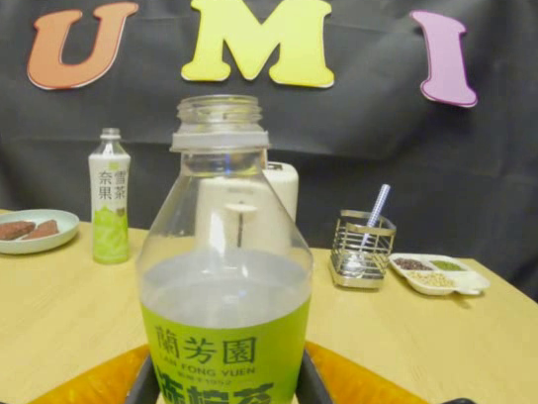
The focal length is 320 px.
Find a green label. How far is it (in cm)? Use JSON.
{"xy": [227, 369], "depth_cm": 9.5}
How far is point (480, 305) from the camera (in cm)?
33.8
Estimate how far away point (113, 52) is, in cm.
62.6
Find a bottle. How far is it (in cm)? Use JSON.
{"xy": [224, 257], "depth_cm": 9.8}
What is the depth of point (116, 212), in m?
0.45
